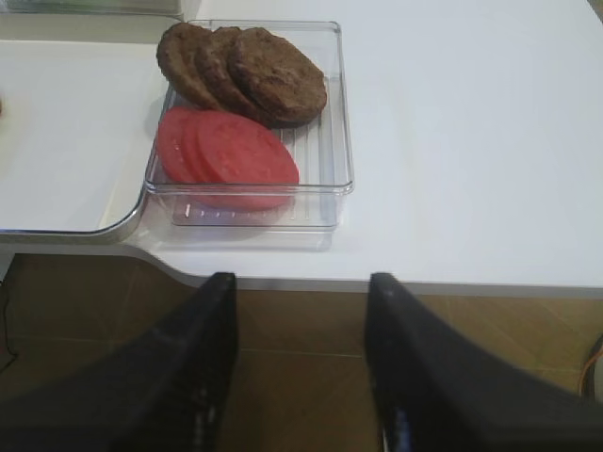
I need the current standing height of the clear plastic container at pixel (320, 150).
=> 4.7 cm.
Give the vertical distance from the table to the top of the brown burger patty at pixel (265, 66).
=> 6.0 cm.
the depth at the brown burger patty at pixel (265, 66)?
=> 36.7 cm.
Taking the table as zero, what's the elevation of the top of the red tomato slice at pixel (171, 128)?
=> 5.4 cm.
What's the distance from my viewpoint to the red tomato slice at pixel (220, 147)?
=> 31.2 cm.
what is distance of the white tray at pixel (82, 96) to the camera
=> 40.7 cm.
